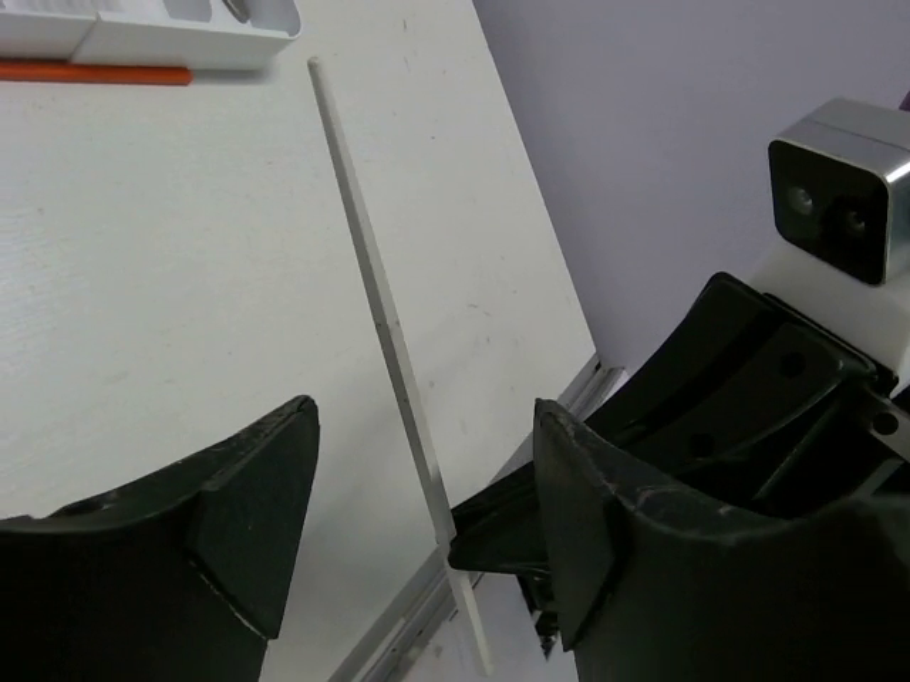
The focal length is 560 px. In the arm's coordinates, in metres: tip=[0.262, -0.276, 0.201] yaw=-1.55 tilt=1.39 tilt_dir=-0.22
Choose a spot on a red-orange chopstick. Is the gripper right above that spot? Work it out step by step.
Red-orange chopstick: at (86, 73)
Spot straight below the gripper: (109, 474)
Gap right in the picture ≈ -0.058 m
Gap up in the picture ≈ 0.189 m
Picture right, in the arm's axes = (cos(yaw), sin(yaw)) = (cos(-1.55), sin(-1.55)) = (0.021, -1.000)
Picture up, in the arm's axes = (-sin(yaw), cos(yaw)) = (1.000, 0.021)
Move = gap right × picture right + gap up × picture up = -0.058 × (0.021, -1.000) + 0.189 × (1.000, 0.021) = (0.188, 0.062) m
Goal = tip + move = (0.262, -0.276) + (0.188, 0.062) = (0.450, -0.214) m
Distance to move = √(0.188² + 0.062²) = 0.198 m
Lined up (within 0.02 m)? 0.198 ≥ 0.02, so no
